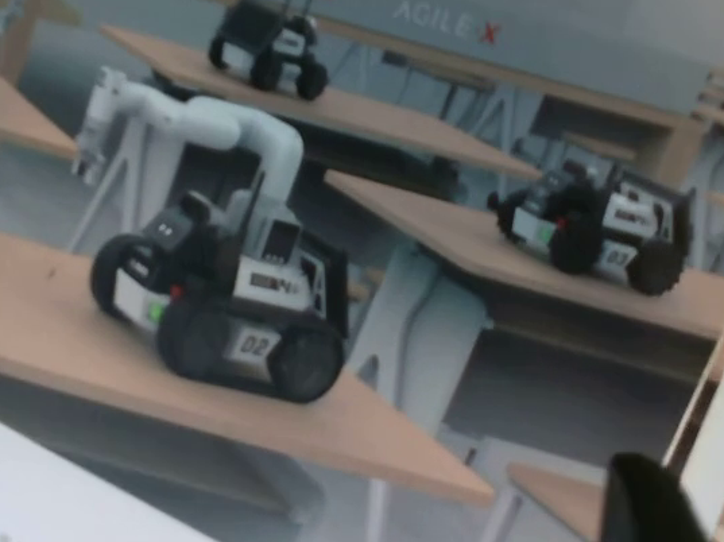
Q1. I want to know how far the spot at <306, 223> is from the camera. Report lengths in cm. Answer in JSON.
A1. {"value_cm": 18.7}

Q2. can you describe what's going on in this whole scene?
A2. it's a tilted, slightly blurry view of a room with several light wooden tables, and small wheeled robots are parked on them. the nearest robot has a white arm above it, and there's a big grey panel with lettering at the back. white table legs and grey floor show in between.

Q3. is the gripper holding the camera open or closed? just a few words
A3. can't tell from this view

Q4. Based on this photo, what's the distance between the spot at <306, 223> and the spot at pixel <498, 116>? Report lengths in cm. Answer in JSON.
A4. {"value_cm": 4.9}

Q5. Tell me the distance from the viewpoint to the spot at pixel <66, 126>. Report lengths in cm. Answer in JSON.
A5. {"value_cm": 20.8}

Q6. Is the spot at pixel <146, 407> nearer the camera than the spot at pixel <570, 521>, or is it the reverse? Answer in JSON.
A6. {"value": "spot at pixel <570, 521>"}

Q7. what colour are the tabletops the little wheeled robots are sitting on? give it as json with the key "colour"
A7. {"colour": "light brown"}

